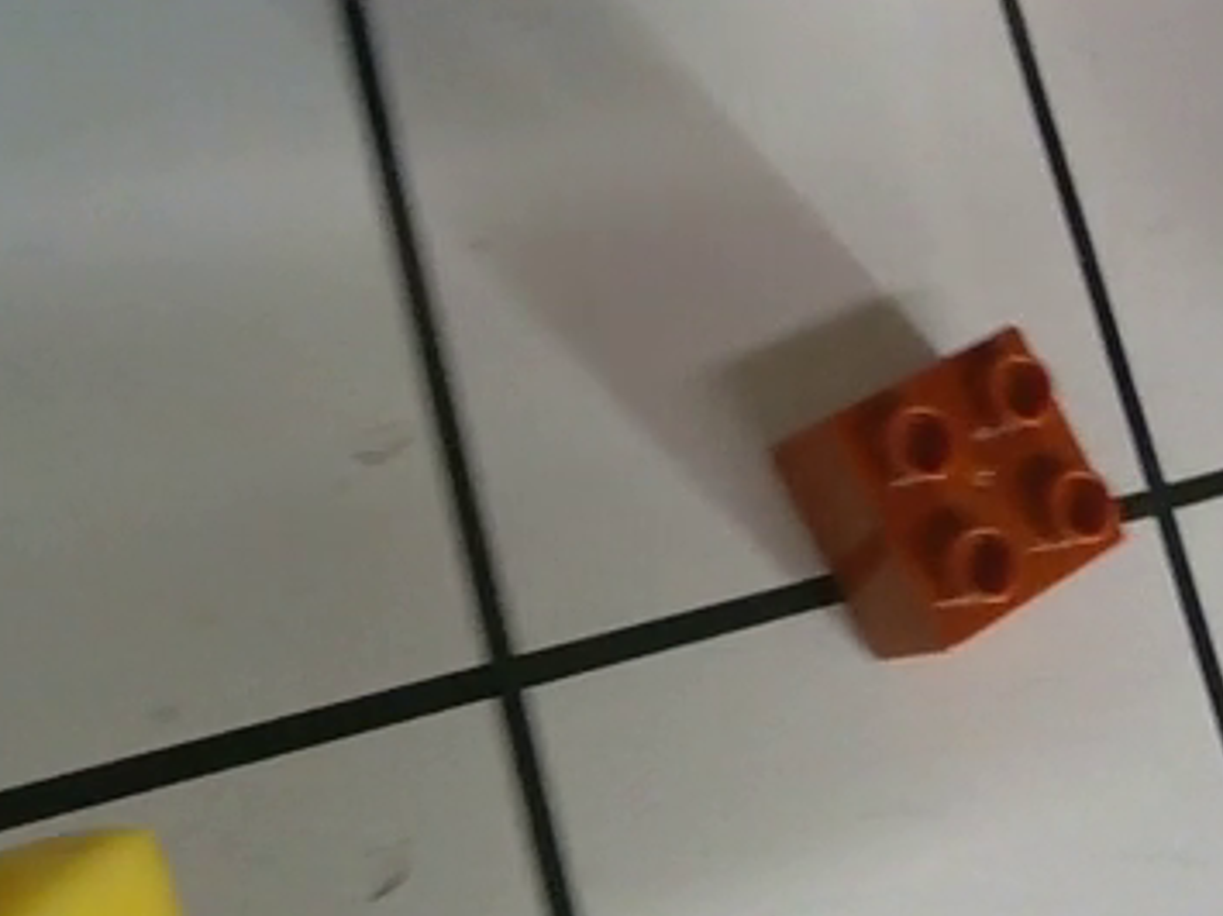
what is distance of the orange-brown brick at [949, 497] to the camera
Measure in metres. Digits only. 0.165
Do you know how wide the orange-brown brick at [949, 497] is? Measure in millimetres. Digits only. 34
